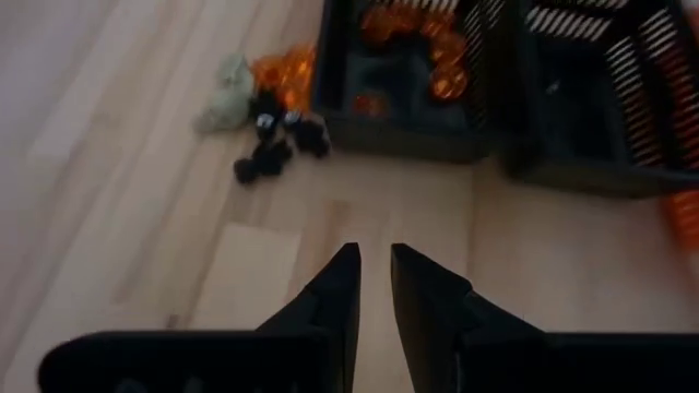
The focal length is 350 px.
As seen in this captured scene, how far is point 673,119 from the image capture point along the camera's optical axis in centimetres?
21.1

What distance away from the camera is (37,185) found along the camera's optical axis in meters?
0.190

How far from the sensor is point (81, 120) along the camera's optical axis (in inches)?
8.17

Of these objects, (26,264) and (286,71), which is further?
(286,71)

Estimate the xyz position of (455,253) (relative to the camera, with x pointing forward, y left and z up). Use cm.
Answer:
(19.9, -5.8, -3.0)

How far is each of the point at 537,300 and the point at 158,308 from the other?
19.8 cm

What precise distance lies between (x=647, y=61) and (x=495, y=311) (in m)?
0.265

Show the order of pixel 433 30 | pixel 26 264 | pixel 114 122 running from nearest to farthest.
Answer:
pixel 26 264
pixel 114 122
pixel 433 30

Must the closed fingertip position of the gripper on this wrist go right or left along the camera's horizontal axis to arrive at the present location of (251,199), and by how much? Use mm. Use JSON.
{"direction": "left", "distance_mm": 67}

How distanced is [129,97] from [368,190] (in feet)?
0.520

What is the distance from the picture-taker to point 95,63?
0.734ft

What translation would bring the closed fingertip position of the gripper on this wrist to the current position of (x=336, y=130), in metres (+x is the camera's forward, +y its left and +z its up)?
(0.072, 0.018, 0.054)

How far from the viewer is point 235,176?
0.200 metres

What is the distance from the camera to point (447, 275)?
8.1cm

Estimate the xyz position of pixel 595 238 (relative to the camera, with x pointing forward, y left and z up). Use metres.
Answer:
(0.211, -0.147, -0.023)

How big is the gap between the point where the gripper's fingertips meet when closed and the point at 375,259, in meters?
0.085

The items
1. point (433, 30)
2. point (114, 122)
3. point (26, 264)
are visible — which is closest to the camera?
point (26, 264)

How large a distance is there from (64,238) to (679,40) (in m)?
0.370

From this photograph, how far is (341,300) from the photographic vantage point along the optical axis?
68 millimetres

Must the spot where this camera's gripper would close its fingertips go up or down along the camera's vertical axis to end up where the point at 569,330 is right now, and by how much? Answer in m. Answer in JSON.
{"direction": "down", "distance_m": 0.051}

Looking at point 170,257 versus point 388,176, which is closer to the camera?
point 170,257

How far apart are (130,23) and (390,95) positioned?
18.4 centimetres

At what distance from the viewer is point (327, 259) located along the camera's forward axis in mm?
191

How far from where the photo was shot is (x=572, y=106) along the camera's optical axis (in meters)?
0.248

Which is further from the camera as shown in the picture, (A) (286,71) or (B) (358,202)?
(A) (286,71)

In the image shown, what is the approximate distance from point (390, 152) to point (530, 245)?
9.8 centimetres

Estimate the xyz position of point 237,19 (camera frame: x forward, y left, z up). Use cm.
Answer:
(25.0, 8.2, 12.9)
